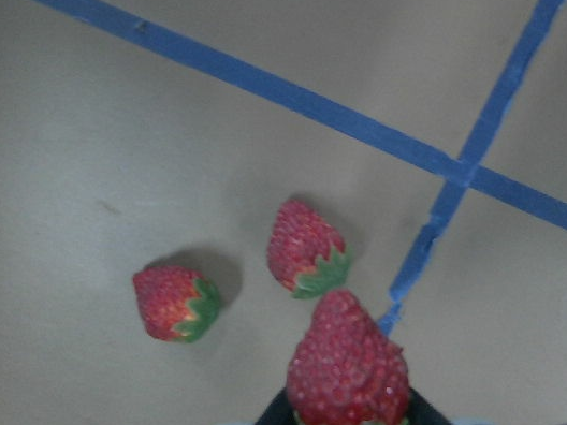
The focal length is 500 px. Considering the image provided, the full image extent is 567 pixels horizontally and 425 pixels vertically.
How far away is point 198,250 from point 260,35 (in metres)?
0.091

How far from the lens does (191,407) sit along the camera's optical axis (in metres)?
0.236

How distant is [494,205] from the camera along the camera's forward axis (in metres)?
0.203

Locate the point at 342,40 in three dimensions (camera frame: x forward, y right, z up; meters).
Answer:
(0.188, 0.022, 0.065)

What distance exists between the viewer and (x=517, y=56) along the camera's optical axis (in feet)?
0.612

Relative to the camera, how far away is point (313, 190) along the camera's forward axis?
0.205 metres

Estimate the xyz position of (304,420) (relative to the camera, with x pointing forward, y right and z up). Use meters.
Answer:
(0.115, 0.005, -0.048)

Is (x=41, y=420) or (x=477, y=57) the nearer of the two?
(x=477, y=57)

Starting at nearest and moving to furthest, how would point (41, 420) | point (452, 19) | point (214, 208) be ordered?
point (452, 19) → point (214, 208) → point (41, 420)

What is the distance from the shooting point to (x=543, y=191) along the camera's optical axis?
200 millimetres

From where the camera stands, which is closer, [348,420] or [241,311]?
[348,420]

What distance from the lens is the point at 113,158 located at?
20.5 centimetres

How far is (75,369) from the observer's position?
234 millimetres

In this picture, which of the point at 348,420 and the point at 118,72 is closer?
the point at 348,420

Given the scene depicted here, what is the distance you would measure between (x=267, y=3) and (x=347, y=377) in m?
0.139

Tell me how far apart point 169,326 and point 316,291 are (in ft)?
0.192

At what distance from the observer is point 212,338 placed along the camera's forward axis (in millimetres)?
226

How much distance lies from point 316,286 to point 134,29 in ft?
0.389

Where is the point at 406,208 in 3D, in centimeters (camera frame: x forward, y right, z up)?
(20.5, 5.1, 0.2)

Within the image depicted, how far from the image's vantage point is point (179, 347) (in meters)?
0.228

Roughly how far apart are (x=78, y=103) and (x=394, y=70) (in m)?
0.124

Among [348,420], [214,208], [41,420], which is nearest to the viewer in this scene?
[348,420]

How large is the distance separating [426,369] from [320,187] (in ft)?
0.324
